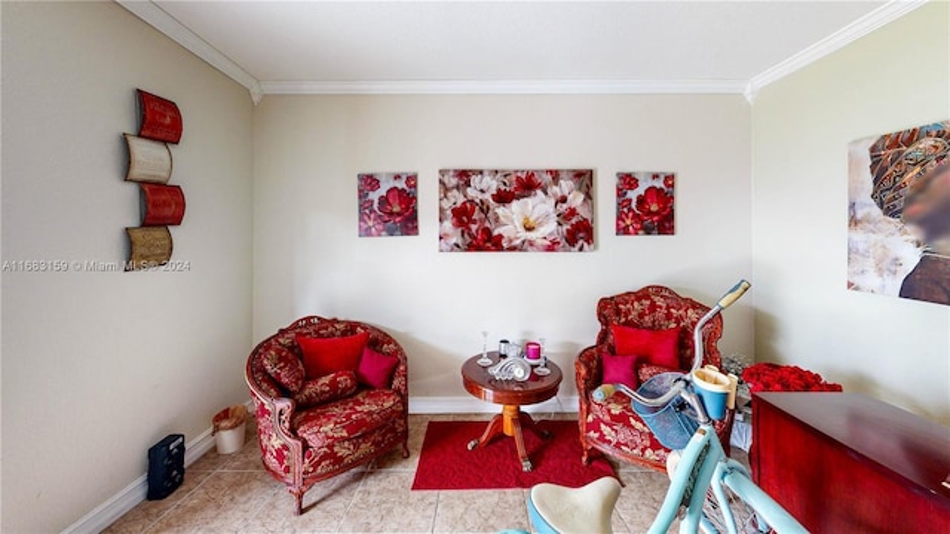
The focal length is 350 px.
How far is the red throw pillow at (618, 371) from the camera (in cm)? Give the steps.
Edge pixels: (602, 371), (637, 371)
True size ≈ 24.9 cm
Size in pixels = 637 − 602 = 35 px
Depth = focal length × true size ÷ size in pixels = 350 × 24.9 ÷ 35 = 249.0 cm
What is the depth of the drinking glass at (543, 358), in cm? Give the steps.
Edge pixels: (538, 338), (546, 375)
True size ≈ 27.2 cm
Size in pixels = √((546 − 538)² + (375 − 338)²) = 38 px
Depth = focal length × true size ÷ size in pixels = 350 × 27.2 ÷ 38 = 250.5 cm
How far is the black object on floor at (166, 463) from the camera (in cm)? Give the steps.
Edge pixels: (167, 435), (165, 498)
True size ≈ 38.2 cm
Size in pixels = √((167 − 165)² + (498 − 435)²) = 63 px
Depth = focal length × true size ÷ size in pixels = 350 × 38.2 ÷ 63 = 212.2 cm
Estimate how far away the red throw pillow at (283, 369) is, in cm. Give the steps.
Edge pixels: (266, 347), (302, 387)
True size ≈ 34.8 cm
Size in pixels = √((302 − 266)² + (387 − 347)²) = 54 px
Depth = focal length × true size ÷ size in pixels = 350 × 34.8 ÷ 54 = 225.6 cm
